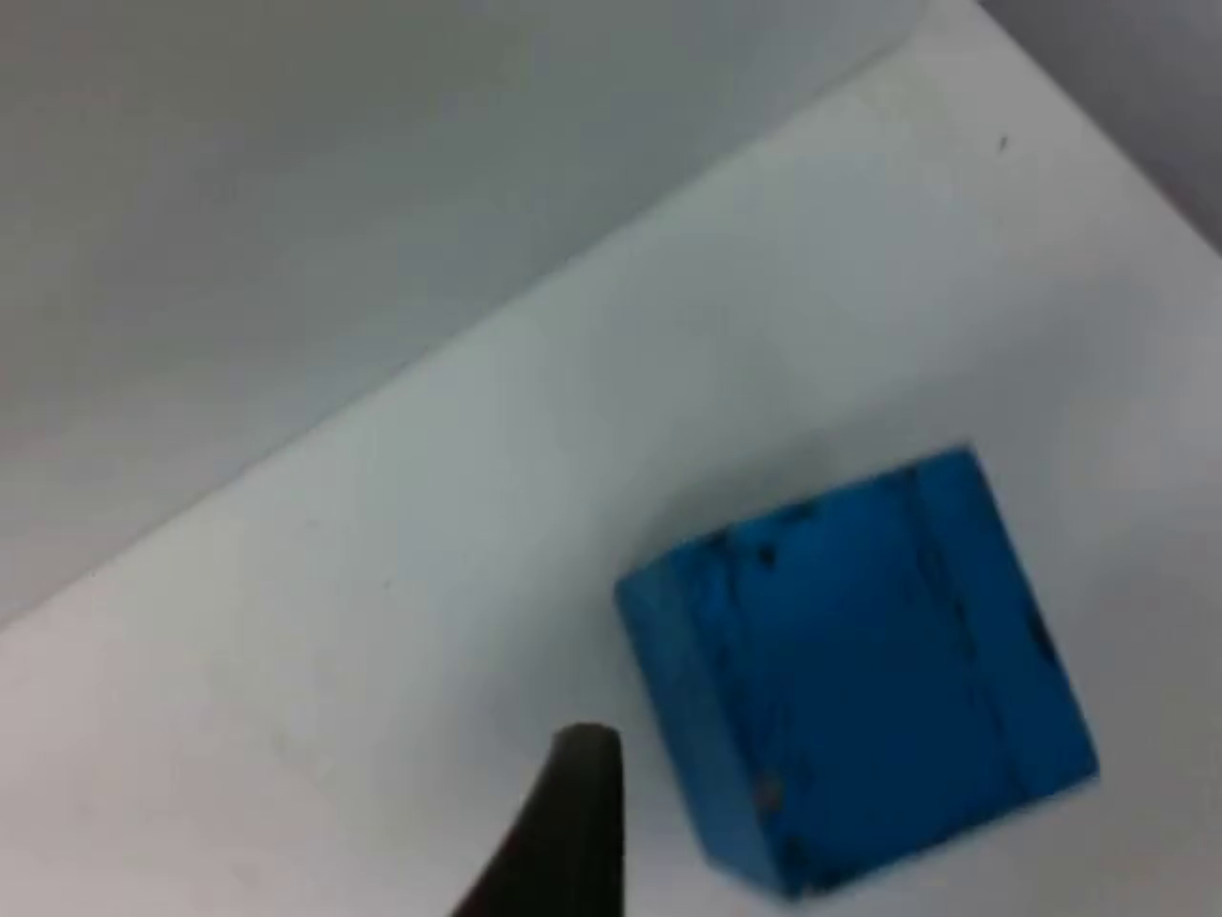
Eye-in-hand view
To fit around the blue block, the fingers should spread 6 cm.
